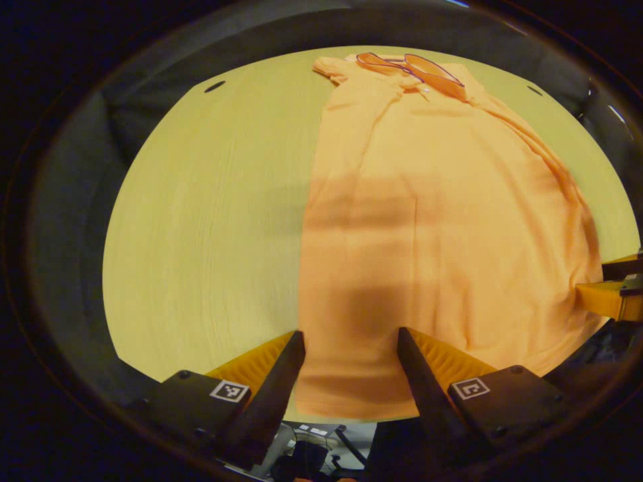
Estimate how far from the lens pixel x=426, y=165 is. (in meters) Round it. 0.17
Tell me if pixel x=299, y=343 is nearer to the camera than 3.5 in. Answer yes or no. No
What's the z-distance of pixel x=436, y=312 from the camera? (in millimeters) 138
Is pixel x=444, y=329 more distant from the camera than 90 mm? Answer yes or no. Yes
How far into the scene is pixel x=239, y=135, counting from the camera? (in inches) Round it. 9
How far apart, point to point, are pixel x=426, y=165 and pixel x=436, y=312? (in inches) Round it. 6
